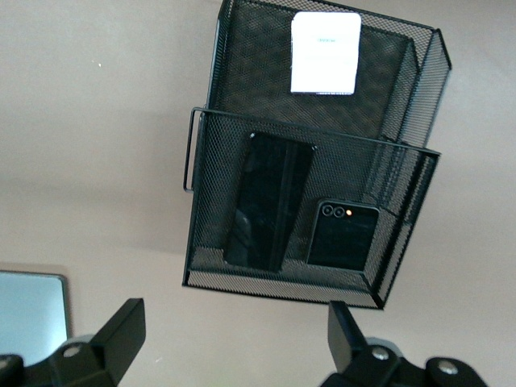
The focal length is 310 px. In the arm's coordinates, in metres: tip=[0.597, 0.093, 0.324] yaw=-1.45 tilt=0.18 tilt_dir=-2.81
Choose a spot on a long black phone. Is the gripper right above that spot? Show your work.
Long black phone: at (268, 200)
Going straight down, the gripper lands at: (241, 200)
Offset right in the image ~ 0.029 m
Offset up in the image ~ -0.001 m
Image right, in the arm's axes = (cos(yaw), sin(yaw)) = (cos(-1.45), sin(-1.45)) = (0.121, -0.993)
Image up, in the arm's axes = (-sin(yaw), cos(yaw)) = (0.993, 0.121)
Move = offset right * image right + offset up * image up = 0.029 * (0.121, -0.993) + (-0.001) * (0.993, 0.121) = (0.003, -0.029) m
New position = tip + move = (0.597, 0.093) + (0.003, -0.029) = (0.600, 0.064) m
Length of the move = sqrt(0.003**2 + (-0.029)**2) = 0.029 m
Lined up (within 0.02 m)? 0.029 >= 0.02, so no
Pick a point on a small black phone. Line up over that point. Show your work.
Small black phone: at (341, 235)
Going straight down, the gripper lands at: (241, 200)
Offset right in the image ~ 0.113 m
Offset up in the image ~ -0.045 m
Image right, in the arm's axes = (cos(yaw), sin(yaw)) = (cos(-1.45), sin(-1.45)) = (0.121, -0.993)
Image up, in the arm's axes = (-sin(yaw), cos(yaw)) = (0.993, 0.121)
Move = offset right * image right + offset up * image up = 0.113 * (0.121, -0.993) + (-0.045) * (0.993, 0.121) = (-0.031, -0.118) m
New position = tip + move = (0.597, 0.093) + (-0.031, -0.118) = (0.566, -0.025) m
Length of the move = sqrt((-0.031)**2 + (-0.118)**2) = 0.122 m
Lined up before moving (within 0.02 m)? 0.122 >= 0.02, so no
